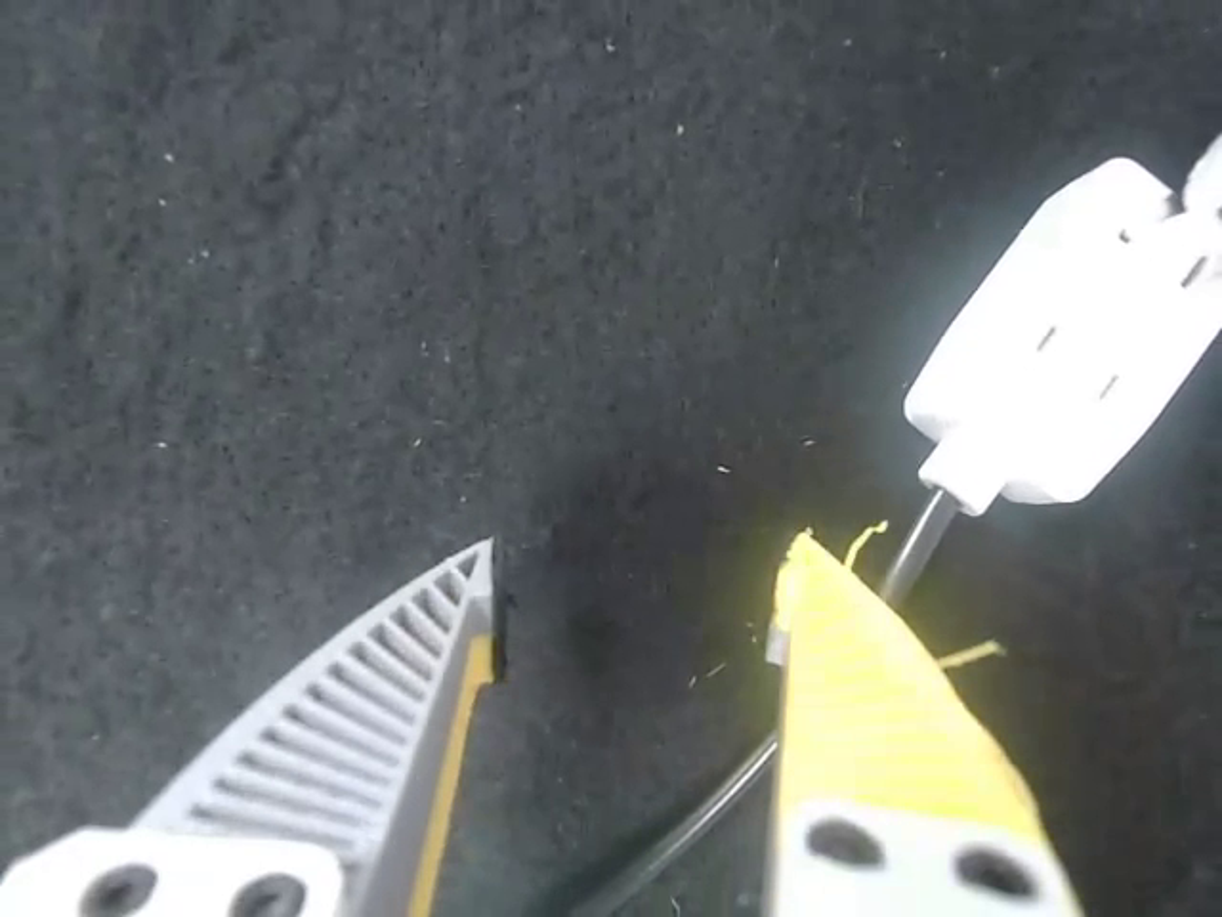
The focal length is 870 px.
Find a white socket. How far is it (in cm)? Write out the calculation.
Location: (1068, 356)
Opposite edges: (959, 497), (1175, 208)
Size in the image = sqrt((1175 - 959)^2 + (497 - 208)^2) = 361 px
Real size: about 5.3 cm
Depth = focal length * real size / size in the image = 870 * 5.3 / 361 = 12.8 cm
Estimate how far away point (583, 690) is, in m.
0.146
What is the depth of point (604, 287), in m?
0.149
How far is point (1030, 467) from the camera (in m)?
0.133
